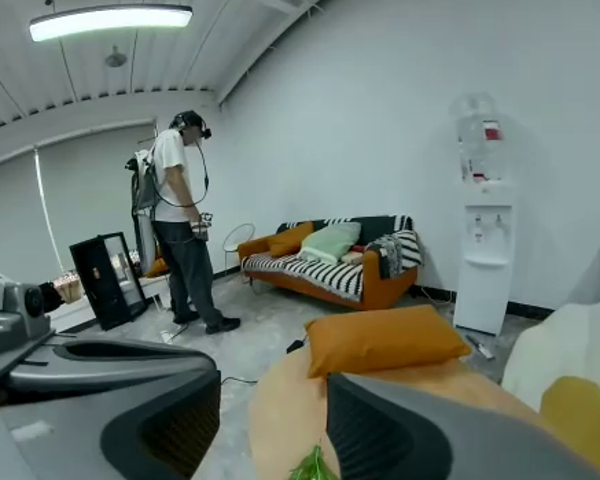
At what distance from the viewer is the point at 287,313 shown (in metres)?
1.607

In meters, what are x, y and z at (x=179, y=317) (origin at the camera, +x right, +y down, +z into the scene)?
(-1.083, 0.680, 1.591)

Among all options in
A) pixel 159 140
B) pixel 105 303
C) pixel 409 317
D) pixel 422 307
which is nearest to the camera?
pixel 409 317

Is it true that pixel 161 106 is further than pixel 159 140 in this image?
Yes

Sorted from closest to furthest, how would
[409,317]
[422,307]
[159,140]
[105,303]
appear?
1. [409,317]
2. [422,307]
3. [159,140]
4. [105,303]

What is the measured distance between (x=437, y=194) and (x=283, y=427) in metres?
1.545

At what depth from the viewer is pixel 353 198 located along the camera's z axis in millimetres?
1806

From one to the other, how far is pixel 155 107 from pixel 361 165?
2772 mm

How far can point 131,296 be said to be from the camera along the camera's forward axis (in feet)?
6.565

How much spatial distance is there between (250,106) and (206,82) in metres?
0.853

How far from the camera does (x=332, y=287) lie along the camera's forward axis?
1.285m

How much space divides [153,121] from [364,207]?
2910 mm

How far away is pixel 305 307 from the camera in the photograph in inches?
64.87

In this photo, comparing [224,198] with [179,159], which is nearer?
[179,159]

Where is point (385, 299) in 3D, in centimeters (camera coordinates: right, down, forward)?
(51.5, 34.4, 118.2)

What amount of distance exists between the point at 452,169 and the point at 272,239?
5.471 feet

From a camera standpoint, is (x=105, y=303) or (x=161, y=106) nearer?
(x=105, y=303)

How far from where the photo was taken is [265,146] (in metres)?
2.426

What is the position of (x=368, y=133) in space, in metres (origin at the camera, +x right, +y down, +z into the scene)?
(0.539, -0.831, 1.559)

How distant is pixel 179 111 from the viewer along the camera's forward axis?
8.138 feet

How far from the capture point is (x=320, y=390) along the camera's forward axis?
382 millimetres

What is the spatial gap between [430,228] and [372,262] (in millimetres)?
660

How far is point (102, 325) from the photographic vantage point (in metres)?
1.586
